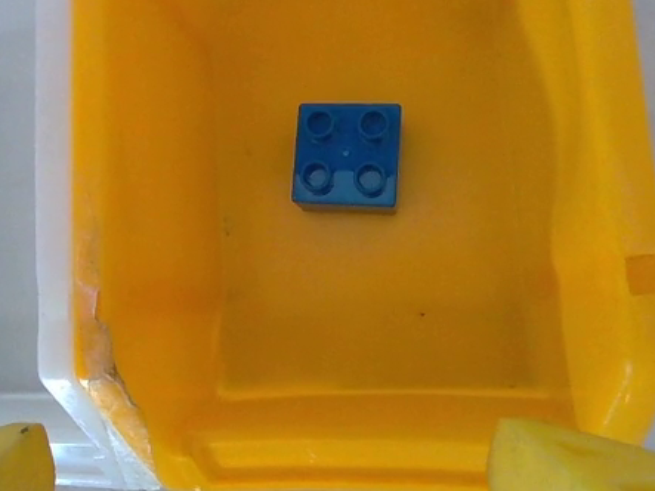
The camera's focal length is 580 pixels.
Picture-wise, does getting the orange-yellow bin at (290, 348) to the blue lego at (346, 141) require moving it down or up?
Up
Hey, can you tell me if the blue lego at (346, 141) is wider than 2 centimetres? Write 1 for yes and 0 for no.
1
